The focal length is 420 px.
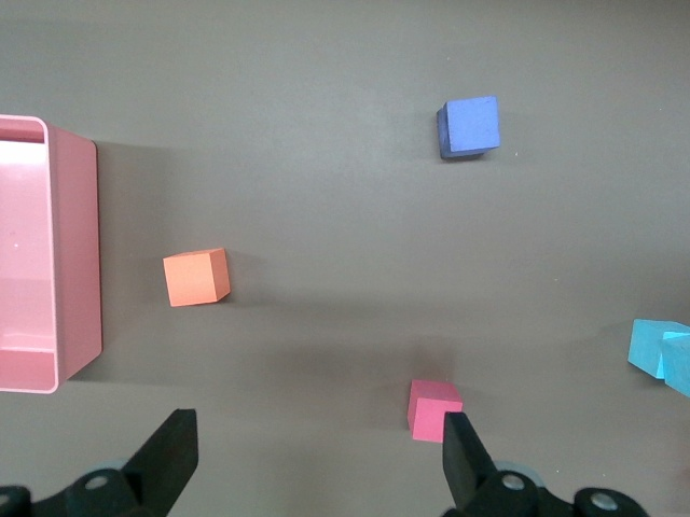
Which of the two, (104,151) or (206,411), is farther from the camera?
(206,411)

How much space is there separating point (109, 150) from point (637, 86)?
69.9cm

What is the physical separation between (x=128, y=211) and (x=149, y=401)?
27.5 cm

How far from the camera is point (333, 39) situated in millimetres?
533

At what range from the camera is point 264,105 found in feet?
1.79

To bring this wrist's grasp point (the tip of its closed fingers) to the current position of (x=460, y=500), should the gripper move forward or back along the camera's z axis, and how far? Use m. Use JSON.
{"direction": "back", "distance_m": 0.038}

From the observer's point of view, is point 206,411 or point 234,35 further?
point 206,411

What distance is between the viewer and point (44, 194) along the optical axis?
1.847 feet

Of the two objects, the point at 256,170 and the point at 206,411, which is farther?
the point at 206,411

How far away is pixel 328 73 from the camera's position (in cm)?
53.9

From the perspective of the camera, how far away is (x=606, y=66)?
0.53 metres

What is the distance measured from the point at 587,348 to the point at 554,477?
0.20 metres

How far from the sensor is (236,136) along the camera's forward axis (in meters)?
0.55

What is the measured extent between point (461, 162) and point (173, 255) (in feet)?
1.30

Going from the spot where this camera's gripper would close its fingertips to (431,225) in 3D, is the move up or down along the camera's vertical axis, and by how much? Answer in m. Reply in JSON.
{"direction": "up", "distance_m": 0.113}

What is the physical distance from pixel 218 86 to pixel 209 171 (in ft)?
0.36

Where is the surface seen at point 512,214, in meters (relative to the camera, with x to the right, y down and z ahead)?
(0.221, -0.065, 0.560)

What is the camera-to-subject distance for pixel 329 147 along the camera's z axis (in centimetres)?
55.2

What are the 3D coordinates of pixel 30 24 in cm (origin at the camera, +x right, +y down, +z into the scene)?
(-41.0, -30.9, 53.8)

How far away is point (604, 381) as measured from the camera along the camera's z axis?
1.936 feet

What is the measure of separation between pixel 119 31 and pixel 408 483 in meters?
0.74

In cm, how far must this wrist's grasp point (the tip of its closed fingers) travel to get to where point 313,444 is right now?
49.2

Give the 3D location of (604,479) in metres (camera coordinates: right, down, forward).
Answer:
(0.377, 0.320, 0.610)

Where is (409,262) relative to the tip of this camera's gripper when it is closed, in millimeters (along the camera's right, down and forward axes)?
(93, -63, 407)

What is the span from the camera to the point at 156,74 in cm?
54.3
